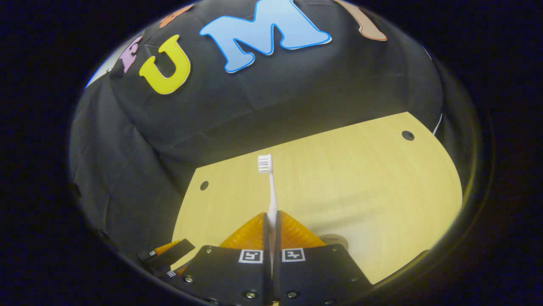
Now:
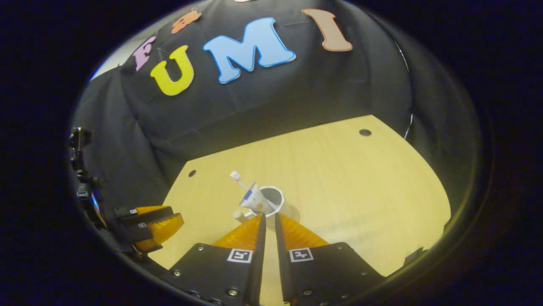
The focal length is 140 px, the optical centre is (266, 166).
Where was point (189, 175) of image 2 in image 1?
[201, 188]
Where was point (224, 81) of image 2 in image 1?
[232, 70]
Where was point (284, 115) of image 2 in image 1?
[315, 111]
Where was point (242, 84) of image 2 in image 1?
[259, 72]
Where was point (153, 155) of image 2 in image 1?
[157, 164]
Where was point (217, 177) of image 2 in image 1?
[238, 193]
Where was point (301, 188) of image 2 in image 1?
[349, 212]
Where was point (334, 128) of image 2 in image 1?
[372, 128]
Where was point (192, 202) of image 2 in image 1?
[211, 224]
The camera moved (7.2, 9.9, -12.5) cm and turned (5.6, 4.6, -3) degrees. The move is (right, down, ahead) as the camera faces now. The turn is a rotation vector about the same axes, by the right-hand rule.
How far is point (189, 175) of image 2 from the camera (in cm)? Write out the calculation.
Same point in image 1: (201, 188)
Lens distortion: too large to triangulate
Depth ≈ 75.2 cm
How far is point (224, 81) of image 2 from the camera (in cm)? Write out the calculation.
Same point in image 1: (232, 70)
Lens distortion: too large to triangulate
Depth ≈ 50.7 cm
